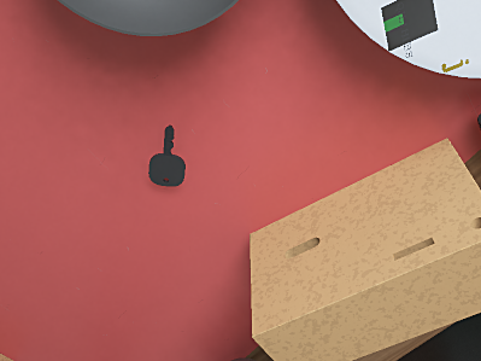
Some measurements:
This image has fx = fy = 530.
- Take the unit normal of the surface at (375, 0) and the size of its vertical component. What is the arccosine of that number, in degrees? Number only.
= 30
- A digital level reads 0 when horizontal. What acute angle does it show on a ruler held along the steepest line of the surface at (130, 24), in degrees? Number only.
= 85
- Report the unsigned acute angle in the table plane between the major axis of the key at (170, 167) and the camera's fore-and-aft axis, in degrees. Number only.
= 8
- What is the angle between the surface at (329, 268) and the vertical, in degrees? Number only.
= 0
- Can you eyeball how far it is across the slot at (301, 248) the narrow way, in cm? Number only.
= 1.0
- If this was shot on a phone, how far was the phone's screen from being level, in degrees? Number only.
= 33
